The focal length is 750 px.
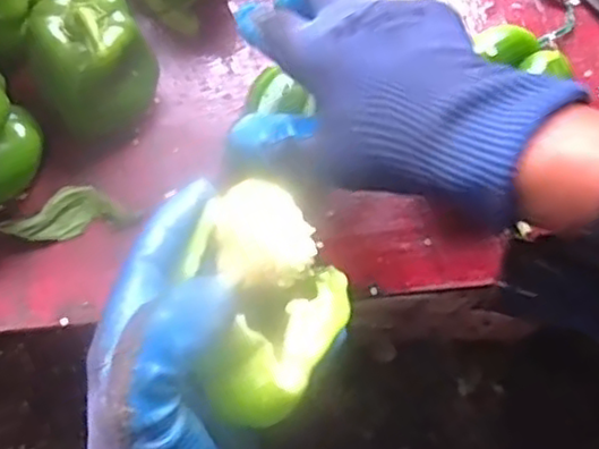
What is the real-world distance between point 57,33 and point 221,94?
0.375ft

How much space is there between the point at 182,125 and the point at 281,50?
0.482 ft

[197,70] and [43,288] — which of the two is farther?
[197,70]

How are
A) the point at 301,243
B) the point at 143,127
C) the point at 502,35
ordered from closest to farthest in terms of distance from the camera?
the point at 301,243 < the point at 502,35 < the point at 143,127

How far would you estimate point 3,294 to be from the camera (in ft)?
1.486

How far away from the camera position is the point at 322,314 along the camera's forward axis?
0.320 meters

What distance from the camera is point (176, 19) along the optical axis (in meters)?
0.519

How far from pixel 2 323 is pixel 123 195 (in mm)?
109

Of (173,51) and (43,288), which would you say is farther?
(173,51)

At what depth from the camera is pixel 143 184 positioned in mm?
488

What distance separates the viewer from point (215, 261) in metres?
0.334

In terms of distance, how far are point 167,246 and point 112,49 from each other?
0.535 feet

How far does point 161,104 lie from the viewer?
0.499 m

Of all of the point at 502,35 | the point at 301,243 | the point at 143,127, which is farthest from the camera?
the point at 143,127

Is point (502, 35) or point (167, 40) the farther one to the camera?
point (167, 40)

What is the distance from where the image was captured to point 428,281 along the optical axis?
47.5 cm

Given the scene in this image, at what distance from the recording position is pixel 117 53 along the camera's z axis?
0.441 metres

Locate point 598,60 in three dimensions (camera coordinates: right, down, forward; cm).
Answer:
(20.3, -11.2, 52.3)

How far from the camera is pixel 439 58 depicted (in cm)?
34.4

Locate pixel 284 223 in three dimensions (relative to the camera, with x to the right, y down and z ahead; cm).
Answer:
(-0.7, 0.0, 33.2)

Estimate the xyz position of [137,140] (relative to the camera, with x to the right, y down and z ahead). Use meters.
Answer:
(-0.108, -0.056, 0.495)

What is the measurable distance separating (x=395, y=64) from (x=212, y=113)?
18.2cm

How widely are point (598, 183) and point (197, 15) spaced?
31.4 cm
